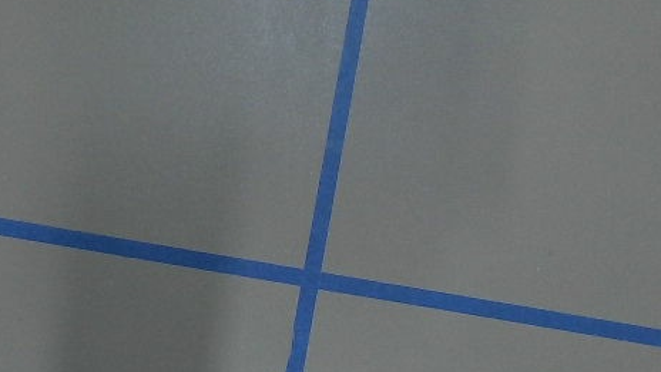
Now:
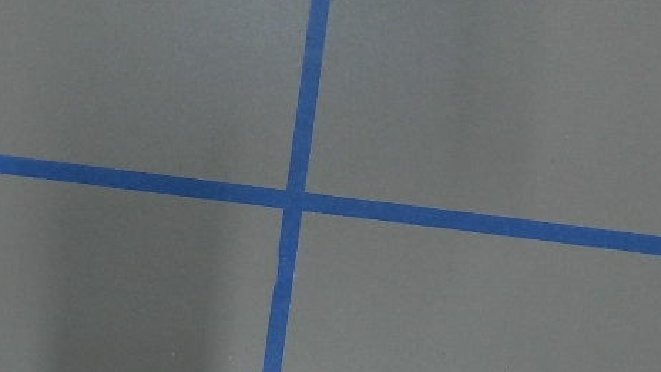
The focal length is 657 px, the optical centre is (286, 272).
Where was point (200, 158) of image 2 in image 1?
[224, 236]
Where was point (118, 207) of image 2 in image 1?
[145, 278]
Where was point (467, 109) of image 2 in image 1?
[474, 201]
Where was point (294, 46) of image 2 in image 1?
[316, 136]
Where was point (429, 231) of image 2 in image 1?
[435, 313]
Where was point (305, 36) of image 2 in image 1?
[327, 127]
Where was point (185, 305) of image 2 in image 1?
out of view
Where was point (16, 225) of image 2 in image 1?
[47, 291]
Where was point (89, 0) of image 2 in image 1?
[127, 85]
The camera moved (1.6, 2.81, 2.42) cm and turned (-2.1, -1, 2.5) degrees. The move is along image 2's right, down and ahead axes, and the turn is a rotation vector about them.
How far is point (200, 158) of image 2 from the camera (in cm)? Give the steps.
Match in image 1: (224, 236)
Lens distortion: small
Corrected for the turn = (224, 236) rotated by (2.1, 1, -2.5) degrees = (233, 214)
Disparity in y = 214 - 158 = 56 px
Pixels from centre = 214 - 272 = -58 px
Depth = (focal length · move down - pixels from centre · move ahead) / disparity = (657 · 2.81 - (-58) · 2.42) / 56 = (1846.17 - (-140.36)) / 56 = 1986.53 / 56 = 35.5 cm
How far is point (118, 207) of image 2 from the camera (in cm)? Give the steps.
Match in image 1: (145, 278)
Lens distortion: small
Corrected for the turn = (145, 278) rotated by (2.1, 1, -2.5) degrees = (157, 260)
Disparity in y = 260 - 207 = 53 px
Pixels from centre = 260 - 272 = -12 px
Depth = (focal length · move down - pixels from centre · move ahead) / disparity = (657 · 2.81 - (-12) · 2.42) / 53 = (1846.17 - (-29.04)) / 53 = 1875.21 / 53 = 35.4 cm
